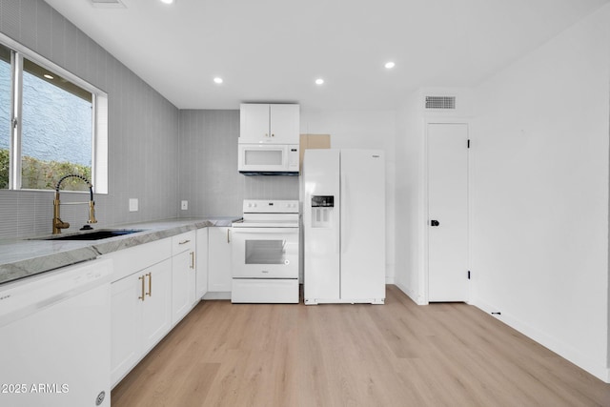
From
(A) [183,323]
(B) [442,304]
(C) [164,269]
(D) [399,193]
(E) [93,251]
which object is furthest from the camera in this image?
(D) [399,193]

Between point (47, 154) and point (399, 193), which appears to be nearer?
point (47, 154)

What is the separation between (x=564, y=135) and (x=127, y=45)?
343 centimetres

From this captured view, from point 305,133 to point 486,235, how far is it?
242cm

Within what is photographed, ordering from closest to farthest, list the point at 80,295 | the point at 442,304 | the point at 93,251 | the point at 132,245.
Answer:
the point at 80,295 → the point at 93,251 → the point at 132,245 → the point at 442,304

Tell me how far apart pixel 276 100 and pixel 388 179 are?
5.87 ft

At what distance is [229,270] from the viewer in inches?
111

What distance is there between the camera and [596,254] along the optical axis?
1675 mm

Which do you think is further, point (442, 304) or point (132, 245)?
point (442, 304)

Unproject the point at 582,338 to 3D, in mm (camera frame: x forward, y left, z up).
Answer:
(1725, -1885, -918)

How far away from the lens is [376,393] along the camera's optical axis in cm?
149

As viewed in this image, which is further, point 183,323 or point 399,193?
point 399,193

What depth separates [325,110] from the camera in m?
3.48

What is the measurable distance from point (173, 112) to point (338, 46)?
236 cm

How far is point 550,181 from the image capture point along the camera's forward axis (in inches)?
77.3

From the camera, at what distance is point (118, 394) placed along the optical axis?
4.85 ft

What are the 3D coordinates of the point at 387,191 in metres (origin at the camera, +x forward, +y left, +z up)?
(3.47, -1.13, 0.17)

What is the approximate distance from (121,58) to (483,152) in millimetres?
3592

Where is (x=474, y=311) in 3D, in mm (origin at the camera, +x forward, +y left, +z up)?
(2623, -1745, -1111)

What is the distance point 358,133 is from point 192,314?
9.65ft

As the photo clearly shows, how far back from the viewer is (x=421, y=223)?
2.78 meters

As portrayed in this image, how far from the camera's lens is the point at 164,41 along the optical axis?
198 centimetres

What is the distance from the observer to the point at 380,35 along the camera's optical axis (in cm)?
191
